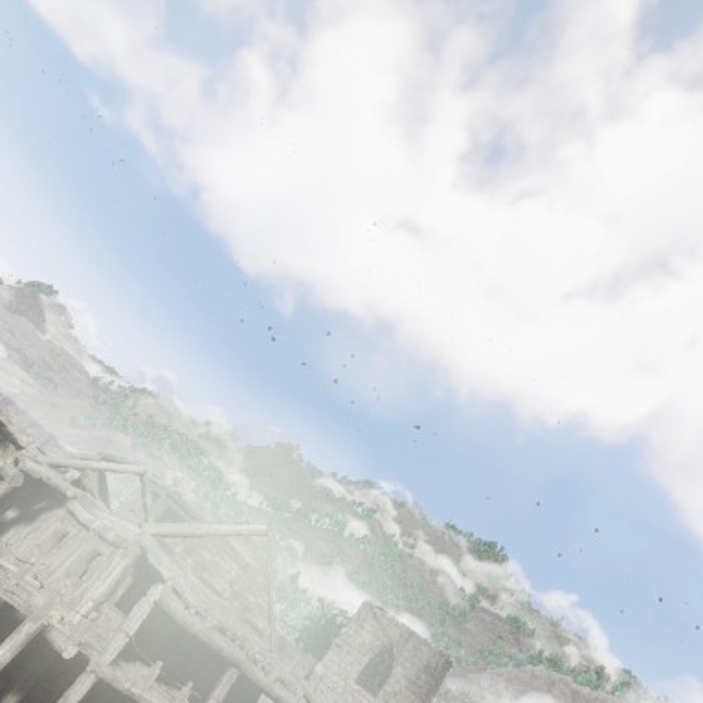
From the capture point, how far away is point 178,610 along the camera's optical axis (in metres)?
15.9

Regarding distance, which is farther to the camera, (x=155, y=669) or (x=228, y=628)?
(x=228, y=628)

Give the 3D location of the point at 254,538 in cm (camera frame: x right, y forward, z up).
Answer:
(-361, 2094, -704)

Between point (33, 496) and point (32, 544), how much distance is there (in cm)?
272

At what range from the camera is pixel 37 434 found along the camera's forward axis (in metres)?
68.9

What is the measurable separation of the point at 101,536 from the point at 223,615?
4.75m

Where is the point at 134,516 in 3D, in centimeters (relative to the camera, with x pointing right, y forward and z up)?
(-1535, 4011, -1194)

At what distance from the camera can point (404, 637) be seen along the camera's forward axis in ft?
107

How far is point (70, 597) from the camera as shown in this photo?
1636 cm

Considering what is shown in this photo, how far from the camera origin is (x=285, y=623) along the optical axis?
38.5 m

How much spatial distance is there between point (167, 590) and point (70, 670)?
3.73 m

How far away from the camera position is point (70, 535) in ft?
61.4

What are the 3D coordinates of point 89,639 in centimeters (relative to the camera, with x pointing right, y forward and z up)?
(-718, 1510, -795)

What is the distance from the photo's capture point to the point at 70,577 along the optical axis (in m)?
16.9

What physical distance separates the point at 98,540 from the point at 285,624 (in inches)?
966

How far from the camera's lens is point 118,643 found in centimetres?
1443

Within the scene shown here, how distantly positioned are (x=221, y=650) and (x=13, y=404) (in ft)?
213

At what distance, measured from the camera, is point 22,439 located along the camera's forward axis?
1418cm

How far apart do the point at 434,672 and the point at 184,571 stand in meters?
19.0
